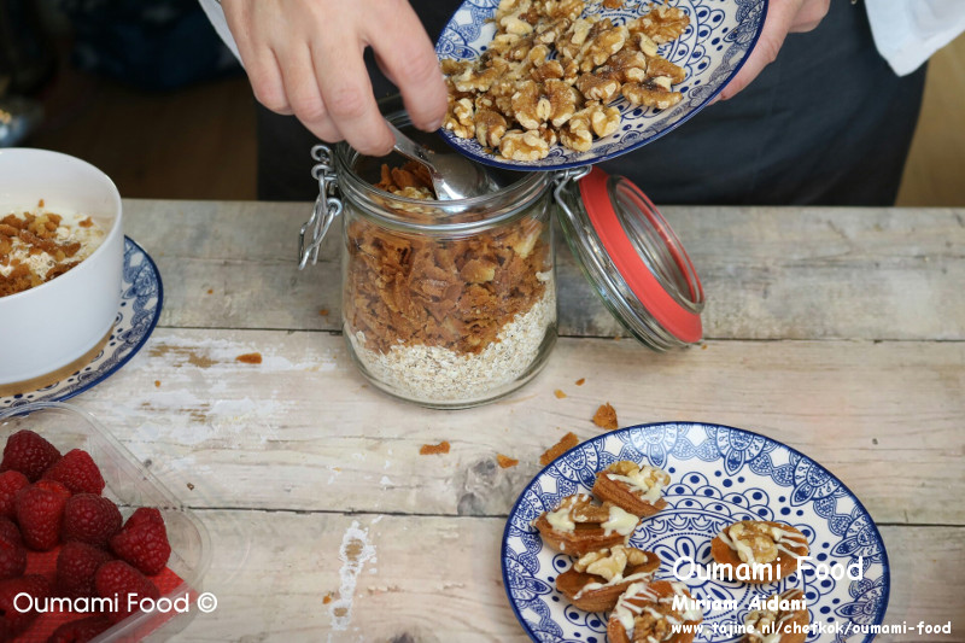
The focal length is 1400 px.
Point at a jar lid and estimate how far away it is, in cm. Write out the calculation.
Location: (633, 259)
Endpoints: (580, 180), (686, 344)
Span in pixels = √((686 − 580)² + (344 − 180)²) = 195 px
Physical span ≈ 9.8 cm
Depth = focal length × physical span / span in pixels = 1400 × 9.8 / 195 = 70.4 cm
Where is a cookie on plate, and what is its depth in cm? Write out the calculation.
Location: (585, 525)
Endpoints: (534, 526), (638, 524)
Span in pixels = √((638 − 534)² + (526 − 524)²) = 104 px
Physical span ≈ 4.7 cm
Depth = focal length × physical span / span in pixels = 1400 × 4.7 / 104 = 63.3 cm
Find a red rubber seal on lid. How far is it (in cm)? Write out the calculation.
Location: (632, 258)
Endpoints: (586, 175), (692, 343)
Span in pixels = √((692 − 586)² + (343 − 175)²) = 199 px
Physical span ≈ 9.9 cm
Depth = focal length × physical span / span in pixels = 1400 × 9.9 / 199 = 69.6 cm
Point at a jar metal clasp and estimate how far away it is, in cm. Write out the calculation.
Location: (320, 208)
Endpoints: (303, 268), (329, 147)
Span in pixels = √((329 − 303)² + (268 − 147)²) = 124 px
Physical span ≈ 6.2 cm
Depth = focal length × physical span / span in pixels = 1400 × 6.2 / 124 = 70.0 cm
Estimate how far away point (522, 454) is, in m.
0.703
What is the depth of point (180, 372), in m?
0.747
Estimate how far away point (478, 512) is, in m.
0.677
